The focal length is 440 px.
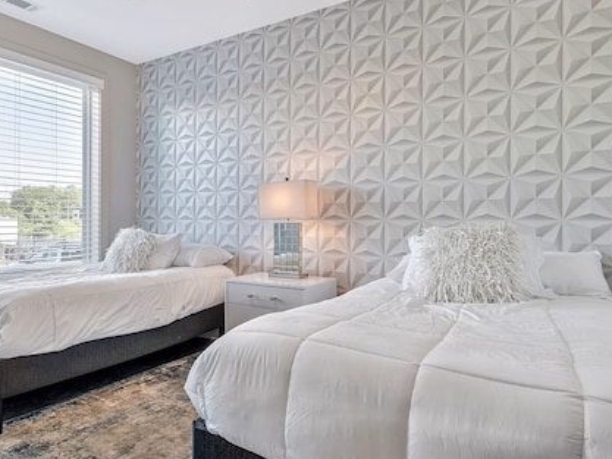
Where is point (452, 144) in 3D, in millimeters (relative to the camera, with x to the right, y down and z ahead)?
(981, -580, 3005)

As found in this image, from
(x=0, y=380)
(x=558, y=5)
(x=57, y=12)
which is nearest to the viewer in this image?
(x=0, y=380)

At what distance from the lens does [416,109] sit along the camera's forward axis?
3111 millimetres

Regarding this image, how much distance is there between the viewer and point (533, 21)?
2.77 m

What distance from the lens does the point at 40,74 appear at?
3669mm

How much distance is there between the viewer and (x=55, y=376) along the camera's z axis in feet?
7.75

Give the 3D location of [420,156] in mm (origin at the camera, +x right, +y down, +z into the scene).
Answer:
(793, -520, 3109)

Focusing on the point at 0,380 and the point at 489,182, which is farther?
the point at 489,182

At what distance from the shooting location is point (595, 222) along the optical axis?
267cm

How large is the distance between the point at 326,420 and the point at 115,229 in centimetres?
383

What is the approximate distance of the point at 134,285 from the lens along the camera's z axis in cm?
289

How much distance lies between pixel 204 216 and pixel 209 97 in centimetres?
112

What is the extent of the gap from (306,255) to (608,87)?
7.33 feet

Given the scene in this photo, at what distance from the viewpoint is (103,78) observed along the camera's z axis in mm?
4187

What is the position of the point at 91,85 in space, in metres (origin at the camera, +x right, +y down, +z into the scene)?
(-2.12, -1.42, 4.11)

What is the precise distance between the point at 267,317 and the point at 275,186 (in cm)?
177

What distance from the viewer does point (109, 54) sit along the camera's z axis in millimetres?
4239

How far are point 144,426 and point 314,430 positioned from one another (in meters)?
1.44

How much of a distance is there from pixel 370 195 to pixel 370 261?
0.49 metres

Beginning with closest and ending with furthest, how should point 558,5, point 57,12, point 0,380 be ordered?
point 0,380 < point 558,5 < point 57,12

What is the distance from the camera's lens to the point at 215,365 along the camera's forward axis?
1.40m

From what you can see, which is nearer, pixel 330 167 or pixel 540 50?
pixel 540 50

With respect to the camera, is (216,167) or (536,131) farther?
(216,167)
